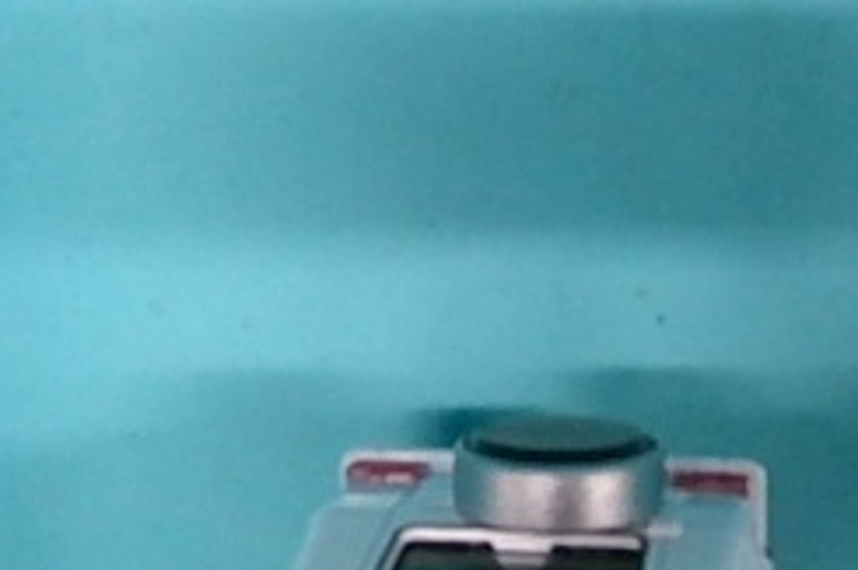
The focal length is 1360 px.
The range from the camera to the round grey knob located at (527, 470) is 5 in.
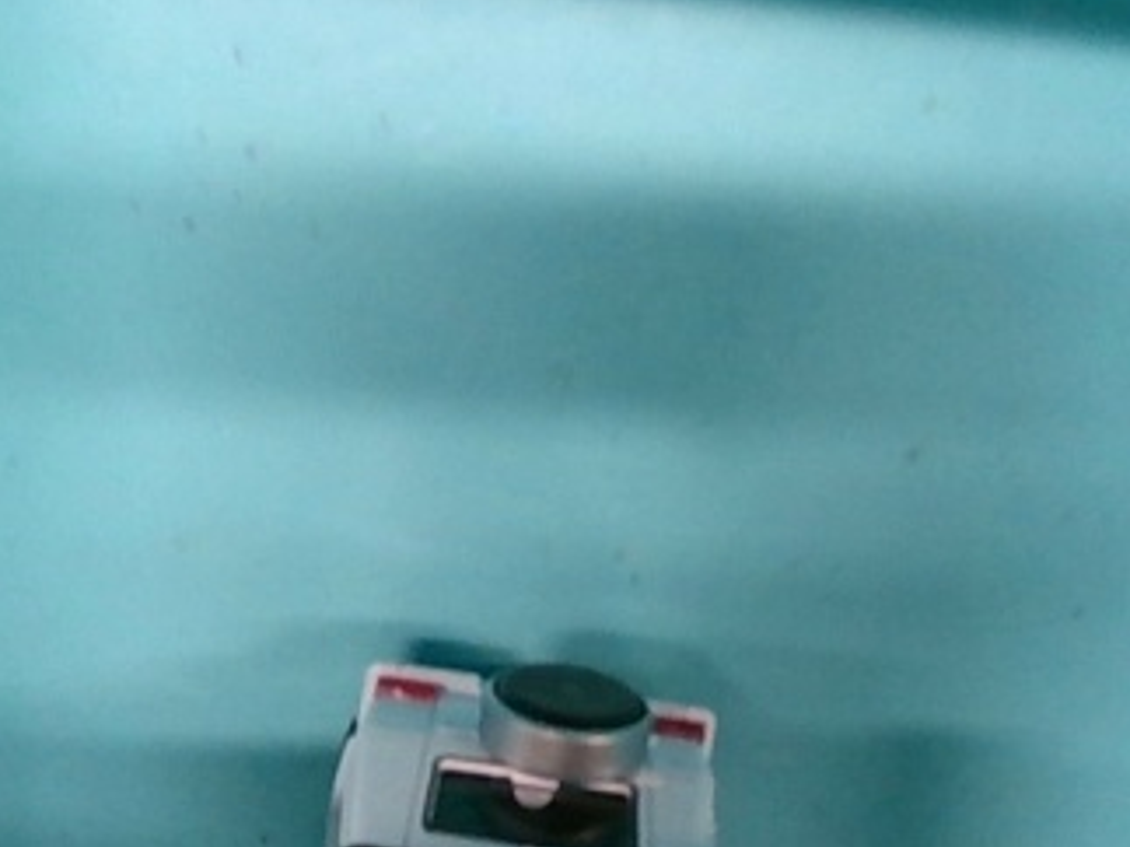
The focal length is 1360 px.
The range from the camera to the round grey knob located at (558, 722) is 7 in.
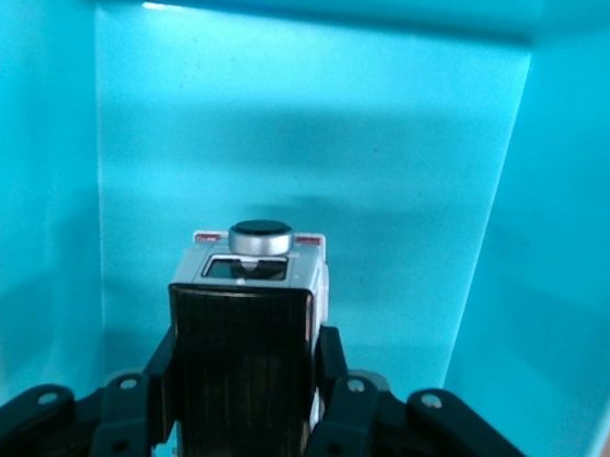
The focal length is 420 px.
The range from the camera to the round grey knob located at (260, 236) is 5 in.
